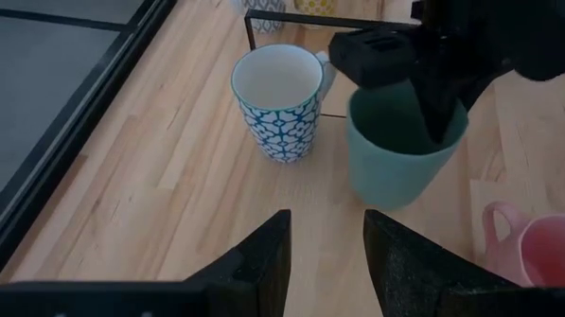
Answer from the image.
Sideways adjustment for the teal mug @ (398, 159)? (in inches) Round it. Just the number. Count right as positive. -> 2
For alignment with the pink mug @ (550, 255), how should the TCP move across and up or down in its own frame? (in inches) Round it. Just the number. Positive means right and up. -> [9, -5]
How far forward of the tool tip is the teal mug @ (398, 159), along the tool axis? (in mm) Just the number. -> 109
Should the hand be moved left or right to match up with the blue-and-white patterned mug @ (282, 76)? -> left
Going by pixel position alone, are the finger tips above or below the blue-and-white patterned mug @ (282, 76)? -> below
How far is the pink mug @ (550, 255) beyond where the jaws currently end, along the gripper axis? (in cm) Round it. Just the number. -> 16
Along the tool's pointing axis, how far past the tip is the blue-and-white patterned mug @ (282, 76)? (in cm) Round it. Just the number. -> 21
